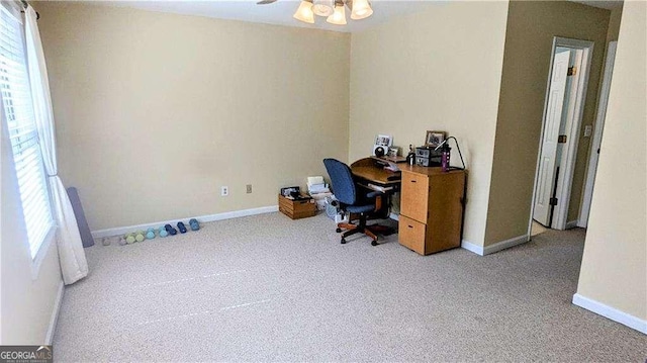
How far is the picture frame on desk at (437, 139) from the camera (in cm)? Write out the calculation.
Edge pixels: (425, 138), (445, 138)
Physical size ≈ 20.9 cm
Apparent size = 445 - 425 = 20 px
Focal length ≈ 350 px
Depth = focal length · physical size / apparent size = 350 · 20.9 / 20 = 365.7 cm
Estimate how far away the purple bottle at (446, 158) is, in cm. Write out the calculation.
Edge pixels: (446, 143), (445, 171)
Physical size ≈ 26.5 cm
Apparent size = √((446 - 445)² + (171 - 143)²) = 28 px
Depth = focal length · physical size / apparent size = 350 · 26.5 / 28 = 331.2 cm
